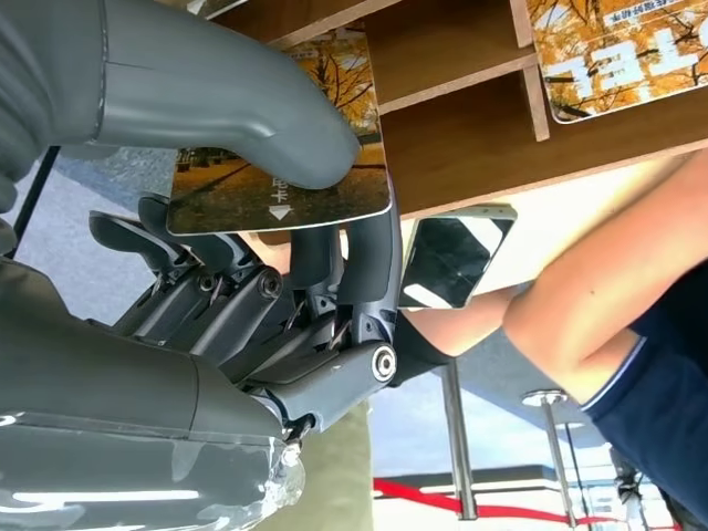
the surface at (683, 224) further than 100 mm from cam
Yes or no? Yes
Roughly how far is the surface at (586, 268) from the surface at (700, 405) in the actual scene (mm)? 165 mm
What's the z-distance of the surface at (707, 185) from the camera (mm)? 296 mm
